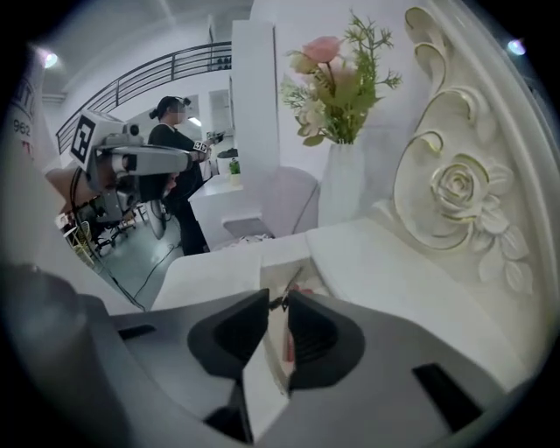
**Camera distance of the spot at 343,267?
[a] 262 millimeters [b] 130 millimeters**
[b]

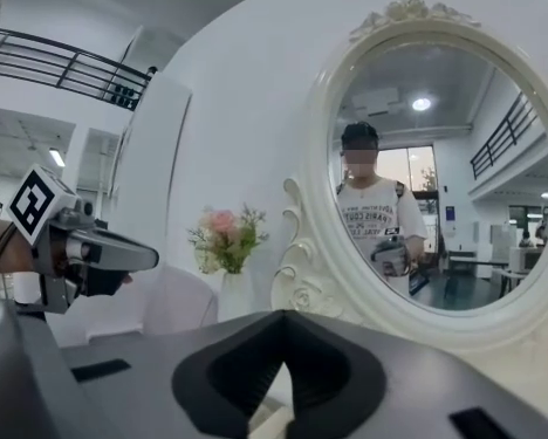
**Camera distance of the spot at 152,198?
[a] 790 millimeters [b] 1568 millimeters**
[a]

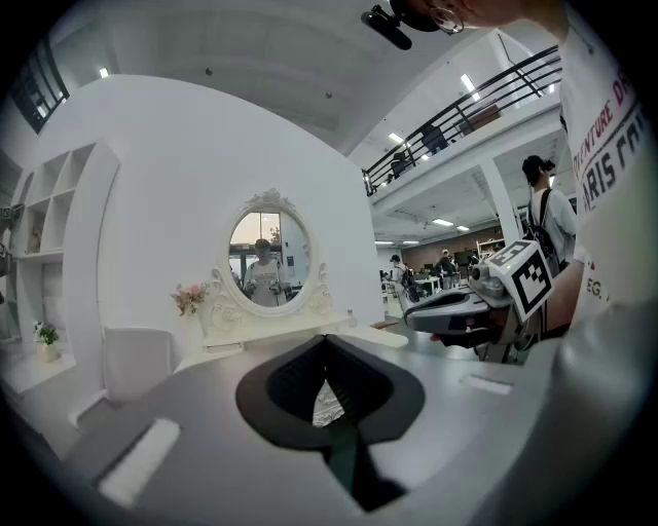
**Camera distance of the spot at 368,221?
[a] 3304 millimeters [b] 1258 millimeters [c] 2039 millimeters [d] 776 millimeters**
[b]

